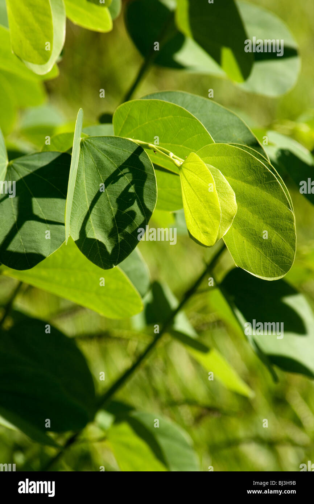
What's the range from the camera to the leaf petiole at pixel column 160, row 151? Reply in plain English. Estimated at 239 mm.
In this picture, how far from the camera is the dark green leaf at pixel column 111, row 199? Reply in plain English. 245 mm.
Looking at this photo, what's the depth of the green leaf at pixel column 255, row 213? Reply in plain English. That's 238 mm.
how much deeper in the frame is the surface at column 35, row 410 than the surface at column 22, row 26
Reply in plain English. Roughly 85 mm.
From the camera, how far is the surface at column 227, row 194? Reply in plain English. About 227 mm from the camera.
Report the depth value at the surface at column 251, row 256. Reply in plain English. Maybe 237 mm.
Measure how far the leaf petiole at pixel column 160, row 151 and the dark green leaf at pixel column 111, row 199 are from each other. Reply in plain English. My estimate is 27 mm.
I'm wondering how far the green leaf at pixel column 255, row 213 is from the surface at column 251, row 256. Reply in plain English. Close to 17 mm.
